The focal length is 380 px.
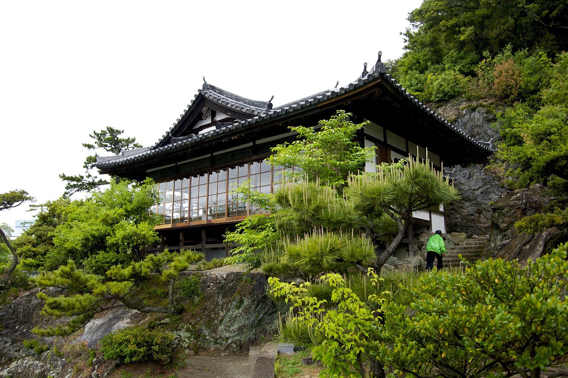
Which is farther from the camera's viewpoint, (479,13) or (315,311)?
(479,13)

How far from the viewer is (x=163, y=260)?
966 centimetres

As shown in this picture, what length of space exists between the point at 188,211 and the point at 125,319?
193 inches

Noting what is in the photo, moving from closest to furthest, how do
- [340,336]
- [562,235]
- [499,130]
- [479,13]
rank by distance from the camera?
1. [340,336]
2. [562,235]
3. [499,130]
4. [479,13]

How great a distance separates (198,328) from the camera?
392 inches

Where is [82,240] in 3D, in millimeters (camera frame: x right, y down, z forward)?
(-6264, 1603, 11680)

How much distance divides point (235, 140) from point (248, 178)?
1533 millimetres

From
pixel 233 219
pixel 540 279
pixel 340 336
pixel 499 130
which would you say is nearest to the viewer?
pixel 540 279

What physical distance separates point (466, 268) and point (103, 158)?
1786 cm

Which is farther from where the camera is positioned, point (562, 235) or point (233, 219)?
point (233, 219)

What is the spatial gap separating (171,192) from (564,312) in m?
14.6

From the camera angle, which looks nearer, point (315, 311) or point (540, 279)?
point (540, 279)

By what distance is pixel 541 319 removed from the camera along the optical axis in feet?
8.17

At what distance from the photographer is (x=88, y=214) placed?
12.1m

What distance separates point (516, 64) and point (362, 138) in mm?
17282

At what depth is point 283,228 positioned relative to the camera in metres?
7.54

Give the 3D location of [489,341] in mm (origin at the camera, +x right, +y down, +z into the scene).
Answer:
(1419, 1050, 2588)

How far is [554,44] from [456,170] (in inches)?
437

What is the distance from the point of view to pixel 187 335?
9.76m

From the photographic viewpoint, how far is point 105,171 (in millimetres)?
17094

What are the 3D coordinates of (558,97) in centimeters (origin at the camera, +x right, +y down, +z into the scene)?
(865, -288, 1183)

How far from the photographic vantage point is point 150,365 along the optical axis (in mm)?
8656

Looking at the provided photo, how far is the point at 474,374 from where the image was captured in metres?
3.08
